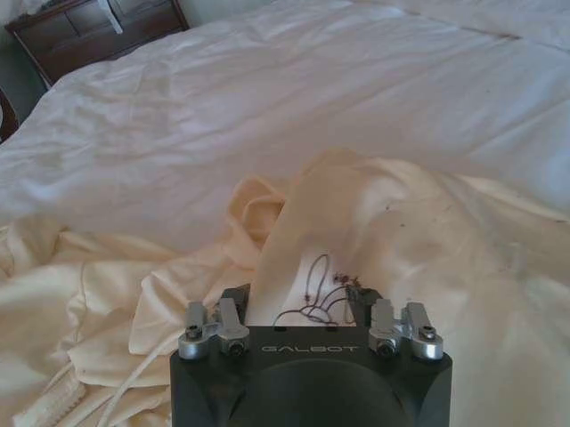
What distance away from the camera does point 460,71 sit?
0.439m

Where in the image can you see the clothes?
(382, 223)

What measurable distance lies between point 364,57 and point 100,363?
22.39 inches

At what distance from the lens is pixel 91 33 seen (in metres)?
2.540

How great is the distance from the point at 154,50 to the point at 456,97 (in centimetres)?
121.7

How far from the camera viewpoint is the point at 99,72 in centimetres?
131.2

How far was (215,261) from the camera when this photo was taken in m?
0.295

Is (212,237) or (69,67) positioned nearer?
(212,237)

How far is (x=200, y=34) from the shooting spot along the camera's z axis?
4.105ft

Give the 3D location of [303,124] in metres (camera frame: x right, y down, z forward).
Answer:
(0.032, -0.128, 0.486)

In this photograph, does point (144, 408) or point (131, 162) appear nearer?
point (144, 408)

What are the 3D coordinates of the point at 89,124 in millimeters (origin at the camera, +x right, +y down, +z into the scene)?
(-440, -212, 799)

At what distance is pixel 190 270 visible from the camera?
294mm

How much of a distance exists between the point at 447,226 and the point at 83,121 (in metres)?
0.881

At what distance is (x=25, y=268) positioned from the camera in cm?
36.4

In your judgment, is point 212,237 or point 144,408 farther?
point 212,237

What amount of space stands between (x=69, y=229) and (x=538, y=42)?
2.095 ft

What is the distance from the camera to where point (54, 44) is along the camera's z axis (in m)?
2.526
